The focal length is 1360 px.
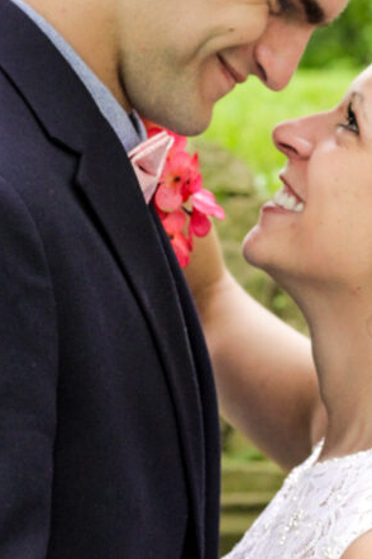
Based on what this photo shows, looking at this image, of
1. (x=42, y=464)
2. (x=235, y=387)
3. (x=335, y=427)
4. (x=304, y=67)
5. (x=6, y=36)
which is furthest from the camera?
(x=304, y=67)

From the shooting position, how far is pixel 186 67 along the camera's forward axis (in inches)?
78.6

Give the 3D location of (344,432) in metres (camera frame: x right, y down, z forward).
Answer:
(0.27, 0.26, 2.34)

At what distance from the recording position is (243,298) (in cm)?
286

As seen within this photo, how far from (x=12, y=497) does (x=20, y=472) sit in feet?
0.09

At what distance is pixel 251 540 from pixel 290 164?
65cm

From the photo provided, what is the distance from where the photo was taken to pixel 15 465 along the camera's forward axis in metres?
1.49

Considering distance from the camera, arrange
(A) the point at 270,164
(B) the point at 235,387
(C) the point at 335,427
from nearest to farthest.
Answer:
1. (C) the point at 335,427
2. (B) the point at 235,387
3. (A) the point at 270,164

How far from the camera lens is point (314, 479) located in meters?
2.23

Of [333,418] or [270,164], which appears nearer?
[333,418]

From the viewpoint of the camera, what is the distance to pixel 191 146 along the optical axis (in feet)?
13.6

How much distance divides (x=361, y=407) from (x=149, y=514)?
627 millimetres

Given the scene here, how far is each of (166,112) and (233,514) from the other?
2084 millimetres

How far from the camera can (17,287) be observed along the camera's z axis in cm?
154

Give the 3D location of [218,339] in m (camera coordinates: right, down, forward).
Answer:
(0.07, 0.12, 2.78)

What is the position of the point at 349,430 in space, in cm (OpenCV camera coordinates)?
(28, 26, 232)

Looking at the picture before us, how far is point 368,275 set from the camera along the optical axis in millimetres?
2265

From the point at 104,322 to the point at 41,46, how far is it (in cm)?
39

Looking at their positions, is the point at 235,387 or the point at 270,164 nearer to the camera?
the point at 235,387

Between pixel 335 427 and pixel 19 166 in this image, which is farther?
pixel 335 427

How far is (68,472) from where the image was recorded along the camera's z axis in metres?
1.66

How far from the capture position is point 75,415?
1.66 m

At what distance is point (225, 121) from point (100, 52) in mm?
4039
